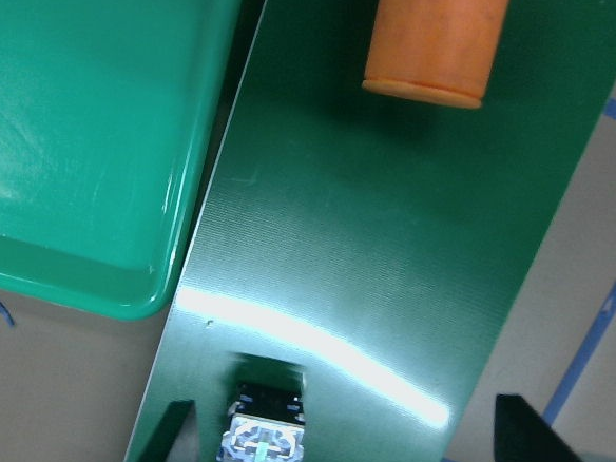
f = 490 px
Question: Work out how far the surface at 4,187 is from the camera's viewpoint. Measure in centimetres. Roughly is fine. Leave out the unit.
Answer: 28

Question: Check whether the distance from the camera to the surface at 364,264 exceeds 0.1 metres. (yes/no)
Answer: Yes.

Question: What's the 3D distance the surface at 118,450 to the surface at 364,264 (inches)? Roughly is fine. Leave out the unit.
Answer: 9

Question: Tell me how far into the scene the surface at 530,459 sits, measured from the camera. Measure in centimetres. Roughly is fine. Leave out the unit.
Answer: 12

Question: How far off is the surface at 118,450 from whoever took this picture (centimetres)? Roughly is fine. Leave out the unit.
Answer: 32

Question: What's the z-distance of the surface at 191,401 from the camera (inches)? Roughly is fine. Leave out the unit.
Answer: 6

